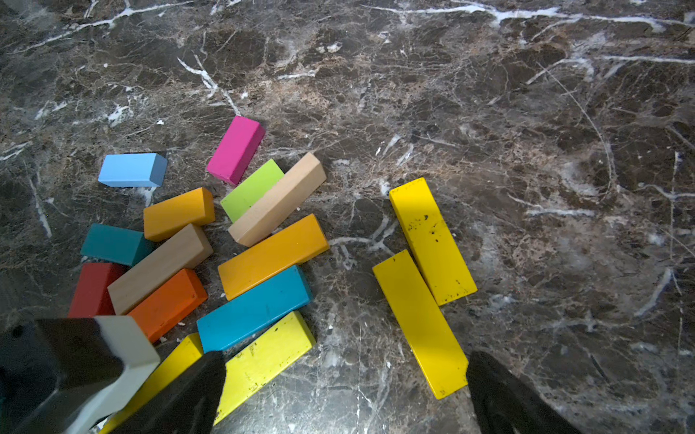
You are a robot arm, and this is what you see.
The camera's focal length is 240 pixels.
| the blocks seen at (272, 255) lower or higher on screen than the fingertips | higher |
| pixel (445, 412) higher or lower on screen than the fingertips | lower |
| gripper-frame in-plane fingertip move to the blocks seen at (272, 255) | 6.0 cm to the left, 2.5 cm down |
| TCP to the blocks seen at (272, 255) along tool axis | 10.6 cm |
